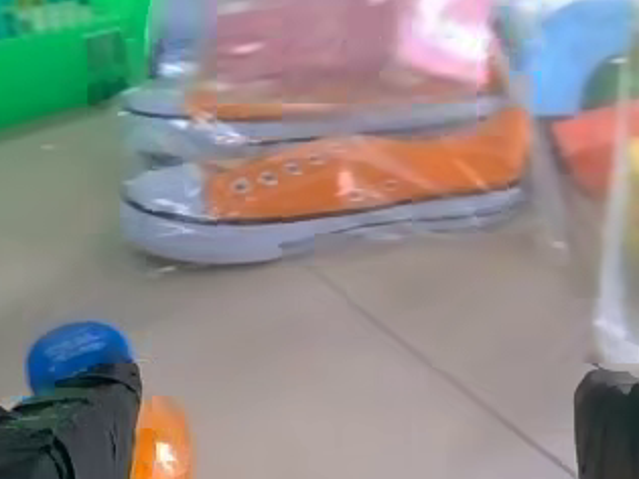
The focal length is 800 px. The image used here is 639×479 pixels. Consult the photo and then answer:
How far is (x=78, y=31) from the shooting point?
24.45 inches

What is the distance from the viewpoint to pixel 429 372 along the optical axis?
40.8cm

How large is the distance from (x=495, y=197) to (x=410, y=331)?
0.120 metres

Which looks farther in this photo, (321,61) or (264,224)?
(321,61)

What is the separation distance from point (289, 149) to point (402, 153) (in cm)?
6.9

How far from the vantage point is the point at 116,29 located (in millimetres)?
643

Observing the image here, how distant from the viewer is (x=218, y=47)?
22.97 inches

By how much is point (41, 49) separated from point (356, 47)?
0.781 ft

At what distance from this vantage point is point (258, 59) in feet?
1.905

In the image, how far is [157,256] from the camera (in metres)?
0.481

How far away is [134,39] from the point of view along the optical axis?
661 millimetres

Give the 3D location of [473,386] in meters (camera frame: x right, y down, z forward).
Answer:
(0.077, 0.074, 0.402)

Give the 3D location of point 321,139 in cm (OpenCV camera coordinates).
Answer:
(0.1, -6.1, 50.4)

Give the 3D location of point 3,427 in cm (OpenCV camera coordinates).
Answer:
(-3.0, 1.8, 7.3)

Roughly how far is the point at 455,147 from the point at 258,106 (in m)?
0.129

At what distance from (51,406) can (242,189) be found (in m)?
0.386

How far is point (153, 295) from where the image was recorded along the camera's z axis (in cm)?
45.2

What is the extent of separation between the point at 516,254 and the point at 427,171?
0.073 m

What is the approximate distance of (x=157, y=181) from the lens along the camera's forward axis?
0.473 meters
